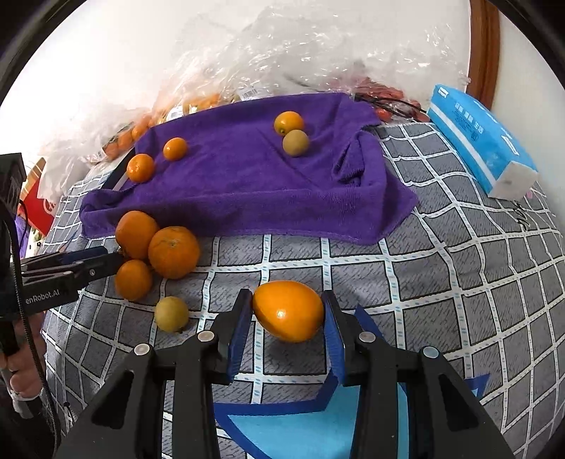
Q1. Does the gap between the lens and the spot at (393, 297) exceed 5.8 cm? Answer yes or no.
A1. yes

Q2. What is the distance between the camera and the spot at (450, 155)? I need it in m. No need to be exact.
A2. It's 0.18 m away.

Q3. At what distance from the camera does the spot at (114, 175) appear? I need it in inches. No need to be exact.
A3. 9 in or so.

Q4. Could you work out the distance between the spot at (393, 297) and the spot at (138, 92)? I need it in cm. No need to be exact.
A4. My estimate is 63 cm.

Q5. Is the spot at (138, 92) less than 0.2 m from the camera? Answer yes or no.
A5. no

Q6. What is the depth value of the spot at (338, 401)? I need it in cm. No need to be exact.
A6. It's 9 cm away.

